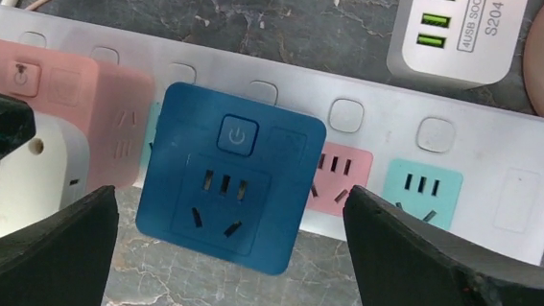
Q: How much lateral travel brings the tool tip in line with the strip @ 444,141?
A: 99 mm to the right to line up with the strip @ 444,141.
Q: gripper pushed 90 mm where it points... still short of the strip @ 444,141? Reply YES or NO.
A: NO
